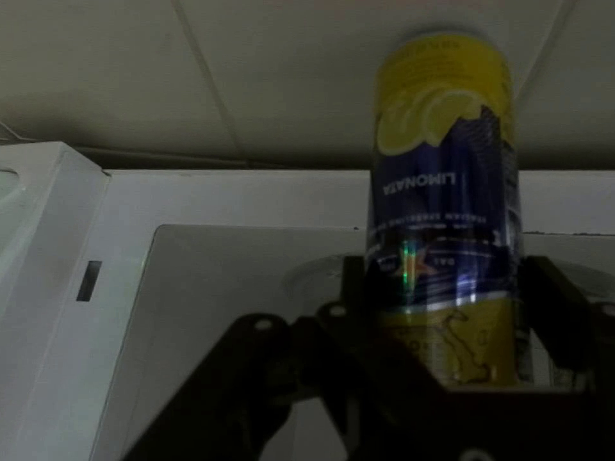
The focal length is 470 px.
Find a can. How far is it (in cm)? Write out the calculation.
Position in the image: (444, 200)
Edge pixels: (369, 216), (518, 206)
Apparent span = √((518 - 369)² + (216 - 206)²) = 149 px
True span ≈ 5.1 cm
Depth = focal length × true span / apparent span = 470 × 5.1 / 149 = 16.1 cm
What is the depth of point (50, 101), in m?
0.27
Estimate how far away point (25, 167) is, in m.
0.27
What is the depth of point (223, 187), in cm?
28.2
